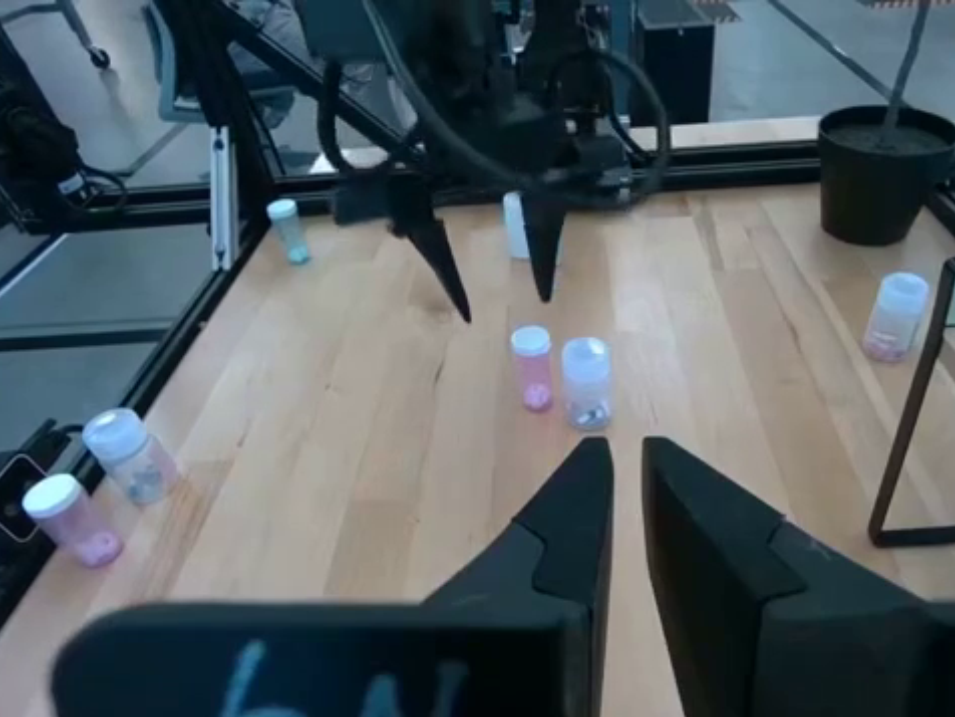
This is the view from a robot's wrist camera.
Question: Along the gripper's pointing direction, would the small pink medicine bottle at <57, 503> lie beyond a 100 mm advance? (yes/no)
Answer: yes

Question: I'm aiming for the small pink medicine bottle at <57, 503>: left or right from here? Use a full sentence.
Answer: To bring the tool in line with the small pink medicine bottle at <57, 503>, nudge it left.

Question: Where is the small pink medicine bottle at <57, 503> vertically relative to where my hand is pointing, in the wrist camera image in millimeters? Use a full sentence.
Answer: The up/down move of the end effector in its own frame that lines it up with the small pink medicine bottle at <57, 503> is 152 mm down.

